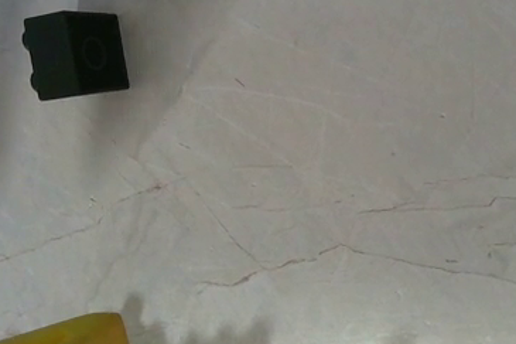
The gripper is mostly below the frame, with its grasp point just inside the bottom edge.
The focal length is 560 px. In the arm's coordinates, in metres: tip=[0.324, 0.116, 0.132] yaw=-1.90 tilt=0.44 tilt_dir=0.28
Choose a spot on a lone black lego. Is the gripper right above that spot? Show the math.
Lone black lego: at (78, 54)
Where the gripper would land: (415, 192)
Offset right in the image ≈ -0.122 m
Offset up in the image ≈ 0.053 m
Image right, in the arm's axes = (cos(yaw), sin(yaw)) = (cos(-1.90), sin(-1.90)) = (-0.323, -0.946)
Image up, in the arm's axes = (-sin(yaw), cos(yaw)) = (0.946, -0.323)
Move = offset right * image right + offset up * image up = -0.122 * (-0.323, -0.946) + 0.053 * (0.946, -0.323) = (0.090, 0.098) m
New position = tip + move = (0.324, 0.116) + (0.090, 0.098) = (0.414, 0.214) m
Distance to move = sqrt(0.090^2 + 0.098^2) = 0.133 m
Lined up (within 0.02 m)? 0.133 >= 0.02, so no
